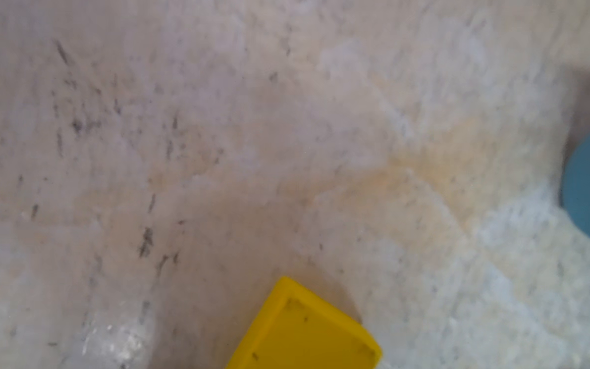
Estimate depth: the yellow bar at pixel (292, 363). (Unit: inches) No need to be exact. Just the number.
3
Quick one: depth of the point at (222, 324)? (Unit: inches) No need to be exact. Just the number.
4
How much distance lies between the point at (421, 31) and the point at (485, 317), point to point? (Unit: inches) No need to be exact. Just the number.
3
